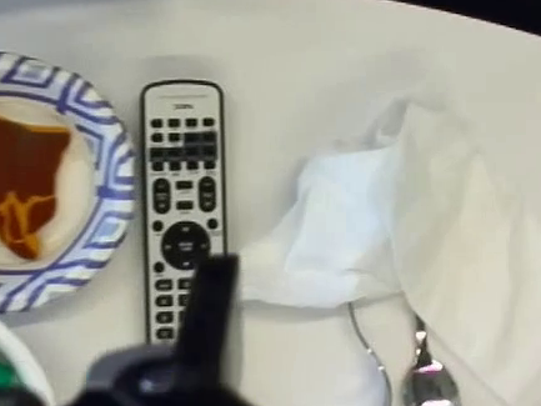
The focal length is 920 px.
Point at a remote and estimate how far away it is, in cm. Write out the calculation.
Location: (181, 103)
Endpoints: (143, 212), (225, 211)
Size in pixels = √((225 − 143)² + (212 − 211)²) = 82 px
True size ≈ 5.0 cm
Depth = focal length × true size ÷ size in pixels = 920 × 5.0 ÷ 82 = 56.1 cm
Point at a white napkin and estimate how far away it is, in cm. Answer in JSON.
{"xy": [409, 224], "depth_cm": 57.2}
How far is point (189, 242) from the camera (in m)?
0.56
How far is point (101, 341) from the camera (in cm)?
57.3
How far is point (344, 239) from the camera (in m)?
0.59
